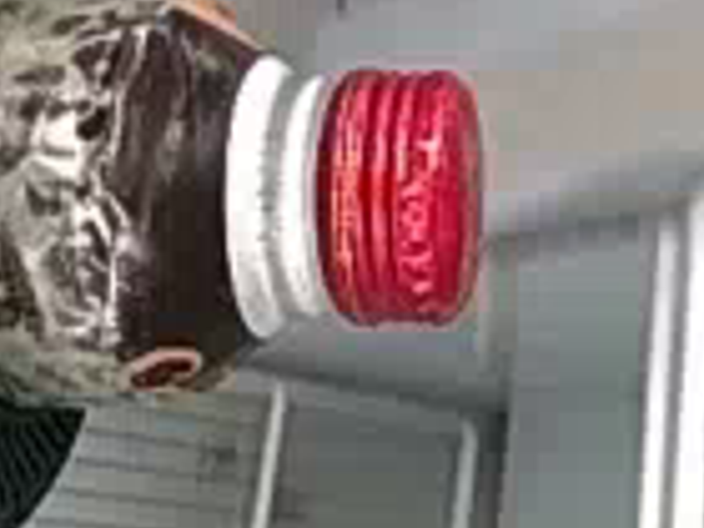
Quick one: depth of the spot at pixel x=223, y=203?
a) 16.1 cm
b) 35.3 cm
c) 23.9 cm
a) 16.1 cm

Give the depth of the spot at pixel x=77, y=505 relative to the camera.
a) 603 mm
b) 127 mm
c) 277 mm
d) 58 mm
a) 603 mm

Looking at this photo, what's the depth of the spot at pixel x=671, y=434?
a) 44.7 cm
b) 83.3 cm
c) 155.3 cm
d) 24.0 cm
d) 24.0 cm

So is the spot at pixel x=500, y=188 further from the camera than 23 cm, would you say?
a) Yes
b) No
a) Yes

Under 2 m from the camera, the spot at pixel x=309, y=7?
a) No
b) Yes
b) Yes

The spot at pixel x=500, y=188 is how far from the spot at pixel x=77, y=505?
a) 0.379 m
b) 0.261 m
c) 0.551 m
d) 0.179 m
a) 0.379 m

